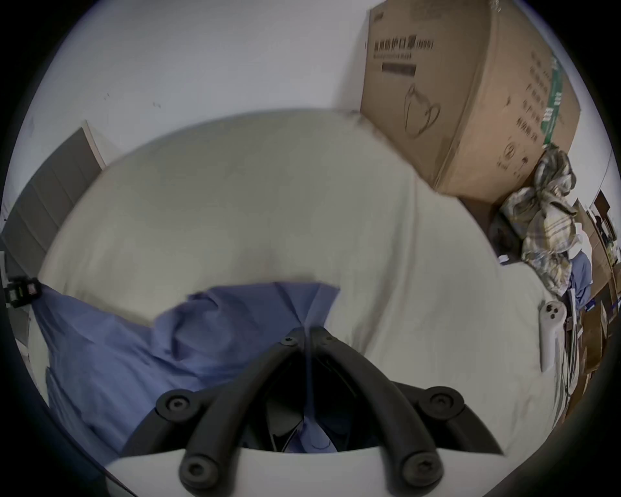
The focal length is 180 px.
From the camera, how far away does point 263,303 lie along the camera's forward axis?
14.8cm

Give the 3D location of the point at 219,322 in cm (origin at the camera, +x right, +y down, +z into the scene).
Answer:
(-7.7, 6.2, 13.5)

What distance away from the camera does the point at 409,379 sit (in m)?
0.121

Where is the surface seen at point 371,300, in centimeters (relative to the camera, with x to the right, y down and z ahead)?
(5.8, 4.9, 16.5)

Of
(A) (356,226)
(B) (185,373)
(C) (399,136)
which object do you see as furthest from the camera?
(C) (399,136)

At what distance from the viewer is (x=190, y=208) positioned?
0.229 metres

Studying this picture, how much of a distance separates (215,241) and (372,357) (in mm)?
204

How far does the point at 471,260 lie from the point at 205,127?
776 millimetres

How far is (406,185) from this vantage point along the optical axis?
0.283m

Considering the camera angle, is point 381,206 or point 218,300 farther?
point 381,206

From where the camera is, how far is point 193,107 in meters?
0.541

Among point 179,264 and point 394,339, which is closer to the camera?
point 394,339

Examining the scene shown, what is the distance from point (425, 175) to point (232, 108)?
780 millimetres

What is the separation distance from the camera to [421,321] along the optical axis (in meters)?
0.152

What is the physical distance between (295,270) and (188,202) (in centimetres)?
20.4

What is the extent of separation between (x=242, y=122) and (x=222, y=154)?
0.244 metres

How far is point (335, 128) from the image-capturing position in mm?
424

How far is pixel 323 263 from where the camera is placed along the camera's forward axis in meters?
0.187

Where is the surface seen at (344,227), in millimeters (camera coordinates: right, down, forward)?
(41, -25, 215)

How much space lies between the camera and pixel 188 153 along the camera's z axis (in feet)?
1.137

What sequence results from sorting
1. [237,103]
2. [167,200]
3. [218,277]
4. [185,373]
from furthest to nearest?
1. [237,103]
2. [167,200]
3. [218,277]
4. [185,373]

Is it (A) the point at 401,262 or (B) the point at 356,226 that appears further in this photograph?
(B) the point at 356,226

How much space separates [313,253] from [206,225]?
0.142 m
